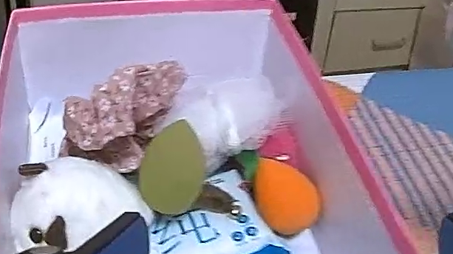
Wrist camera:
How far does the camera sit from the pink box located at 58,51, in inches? Approx. 15.5 inches.
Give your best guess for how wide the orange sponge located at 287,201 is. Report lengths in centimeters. Approx. 5.1 centimeters.
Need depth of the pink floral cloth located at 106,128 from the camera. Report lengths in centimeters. Approx. 30.6 centimeters.
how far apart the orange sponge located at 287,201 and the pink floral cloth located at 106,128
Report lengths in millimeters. Approx. 124 millimeters.
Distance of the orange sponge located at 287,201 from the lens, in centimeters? Approx. 35.2 centimeters.
